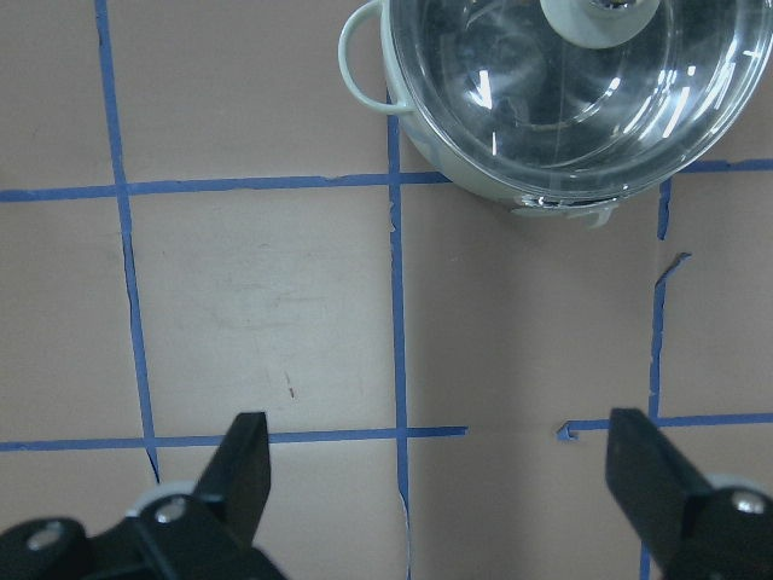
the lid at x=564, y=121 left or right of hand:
right
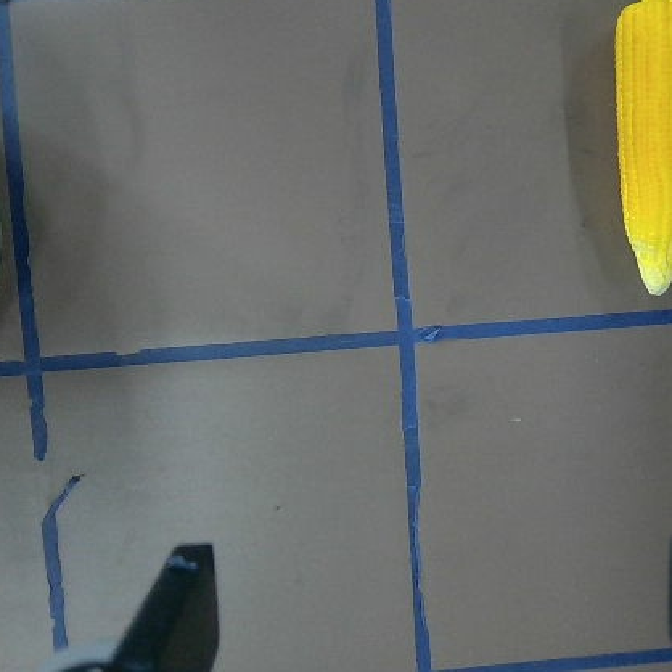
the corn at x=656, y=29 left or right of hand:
right
